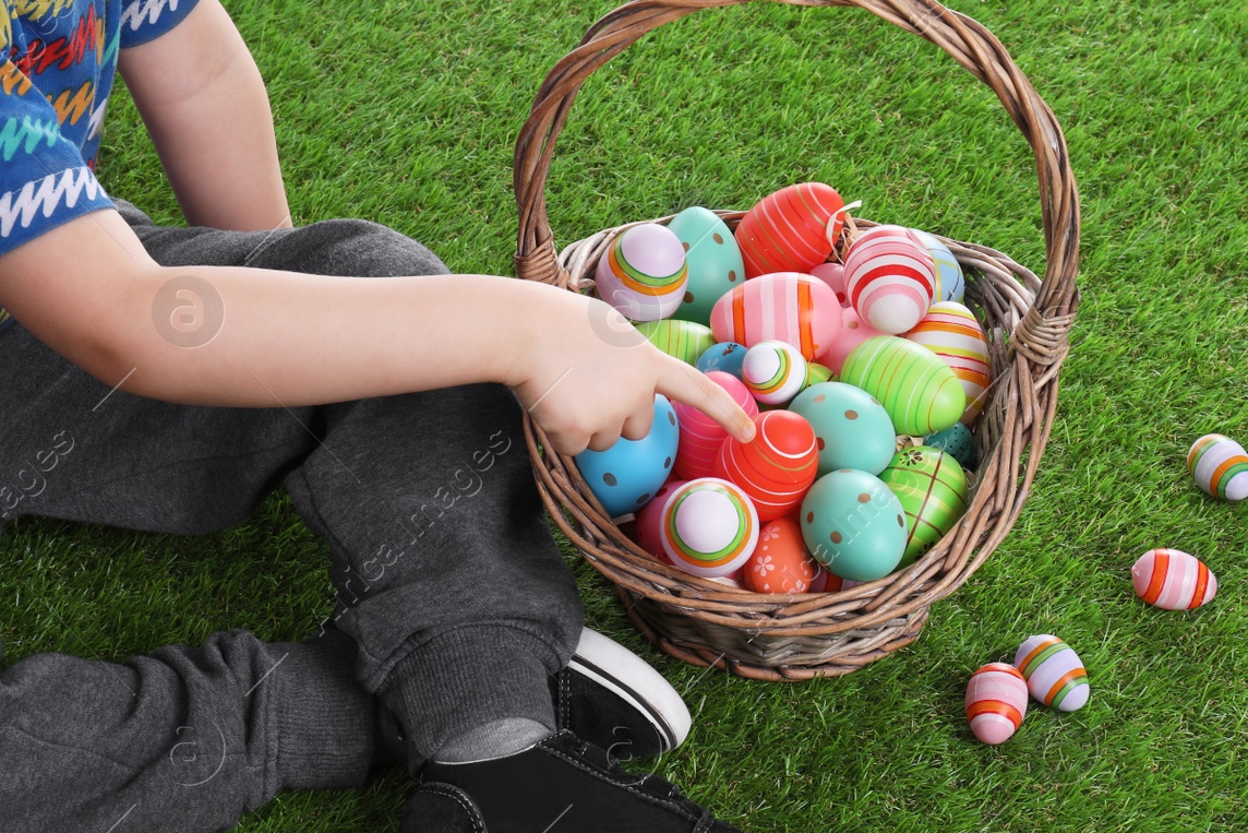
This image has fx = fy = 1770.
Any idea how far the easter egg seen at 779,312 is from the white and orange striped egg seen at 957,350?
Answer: 89mm
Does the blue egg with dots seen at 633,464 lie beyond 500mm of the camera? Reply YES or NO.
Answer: YES
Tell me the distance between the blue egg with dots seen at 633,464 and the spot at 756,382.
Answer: 73mm
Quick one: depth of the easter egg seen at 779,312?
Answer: 858mm
